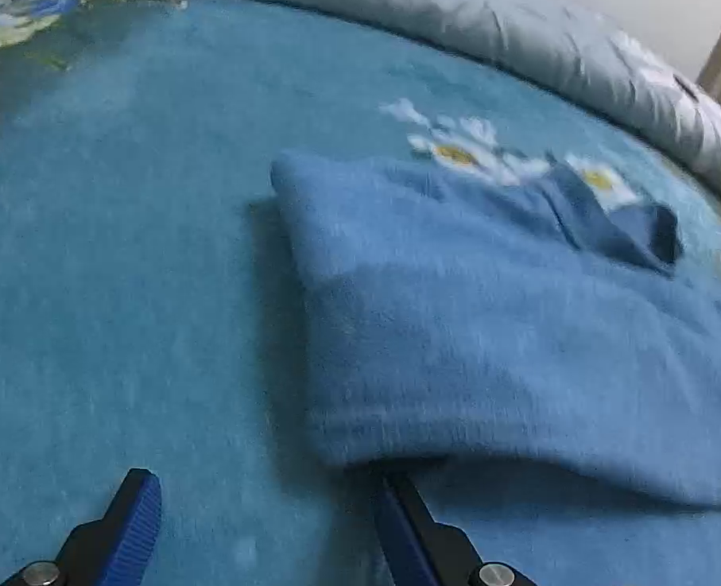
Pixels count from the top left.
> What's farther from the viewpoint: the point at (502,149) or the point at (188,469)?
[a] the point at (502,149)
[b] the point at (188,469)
[a]
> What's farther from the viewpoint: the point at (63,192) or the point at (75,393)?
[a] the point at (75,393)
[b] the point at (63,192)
[b]
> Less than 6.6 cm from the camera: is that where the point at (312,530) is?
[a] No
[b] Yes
[a]
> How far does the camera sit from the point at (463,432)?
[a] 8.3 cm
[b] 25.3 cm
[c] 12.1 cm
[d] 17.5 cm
[c]
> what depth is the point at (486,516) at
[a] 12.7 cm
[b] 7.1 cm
[a]
